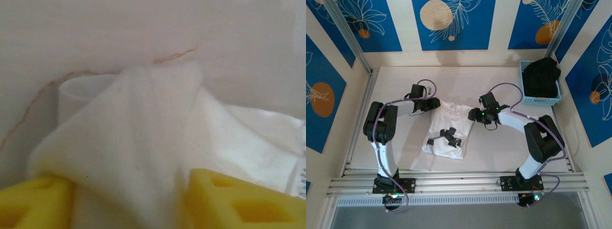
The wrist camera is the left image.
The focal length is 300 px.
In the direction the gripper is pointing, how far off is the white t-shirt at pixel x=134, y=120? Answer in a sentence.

The white t-shirt at pixel x=134, y=120 lies ahead of the gripper tips, along the gripper axis, by 0.6 centimetres.

